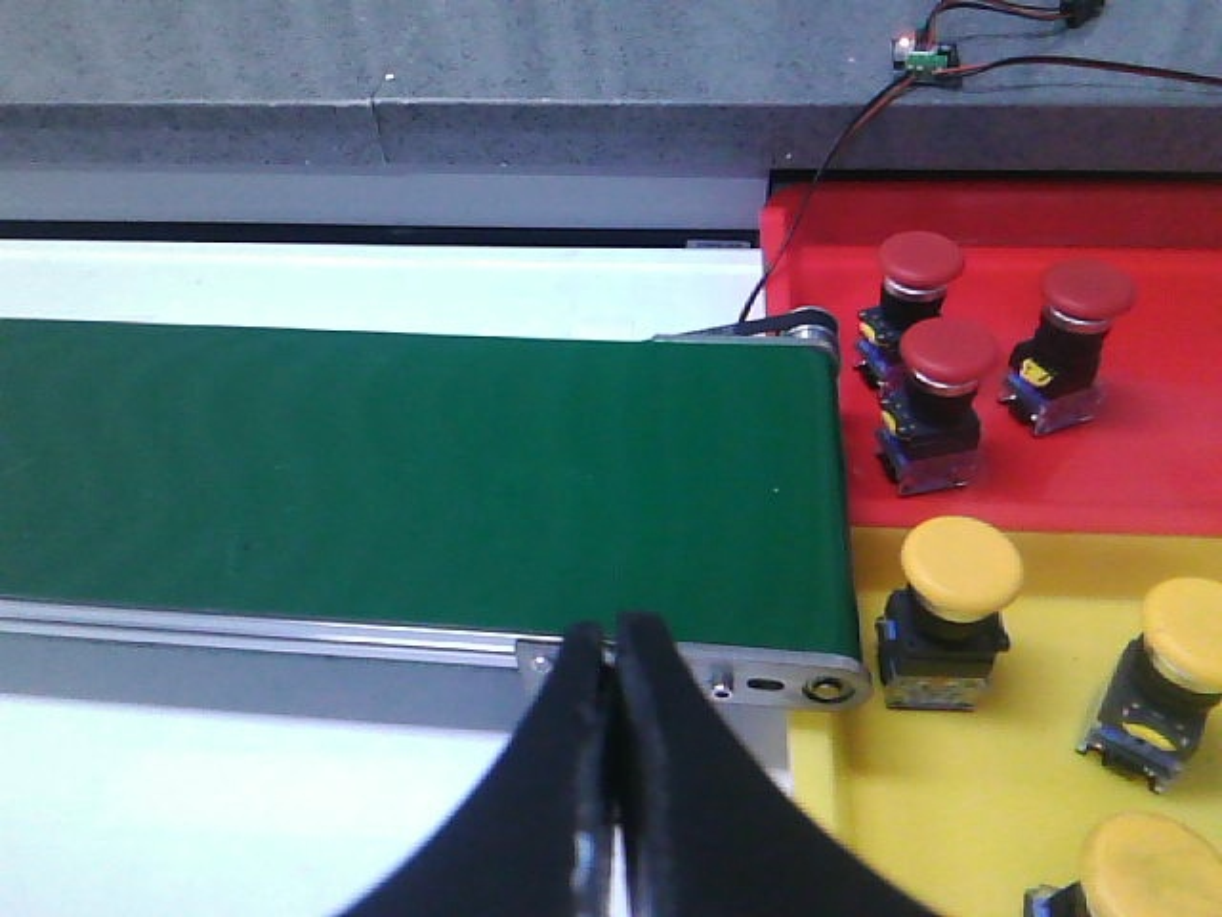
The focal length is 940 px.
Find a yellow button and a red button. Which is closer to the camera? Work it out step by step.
Yellow button: pixel (965, 568), depth ≈ 30.3 cm
Red button: pixel (919, 258), depth ≈ 42.0 cm
Depths: 30.3 < 42.0
Closer: yellow button
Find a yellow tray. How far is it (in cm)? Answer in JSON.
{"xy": [969, 807], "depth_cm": 32.6}
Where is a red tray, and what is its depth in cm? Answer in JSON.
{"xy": [1138, 469], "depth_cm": 42.6}
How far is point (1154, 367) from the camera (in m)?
0.47
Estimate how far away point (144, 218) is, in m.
0.59
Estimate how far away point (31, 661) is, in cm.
39.0
